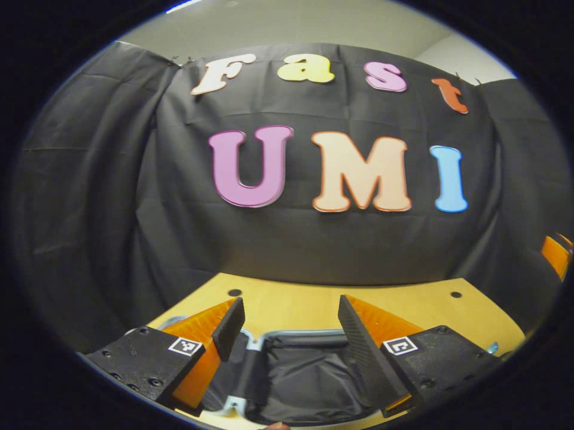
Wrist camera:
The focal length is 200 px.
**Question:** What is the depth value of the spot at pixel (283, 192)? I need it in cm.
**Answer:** Maybe 64 cm.

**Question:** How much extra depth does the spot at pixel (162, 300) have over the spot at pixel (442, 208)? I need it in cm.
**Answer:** The spot at pixel (162, 300) sits 20 cm further back.

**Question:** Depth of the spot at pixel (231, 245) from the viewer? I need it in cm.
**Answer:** Its depth is about 71 cm.

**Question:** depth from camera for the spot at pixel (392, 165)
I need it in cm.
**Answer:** Its depth is about 57 cm.

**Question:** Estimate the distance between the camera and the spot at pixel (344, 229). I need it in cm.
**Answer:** Around 63 cm.

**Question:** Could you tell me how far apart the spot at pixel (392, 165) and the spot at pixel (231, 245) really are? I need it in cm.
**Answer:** roughly 68 cm

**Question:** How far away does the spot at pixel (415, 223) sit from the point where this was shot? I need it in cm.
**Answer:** Maybe 59 cm.

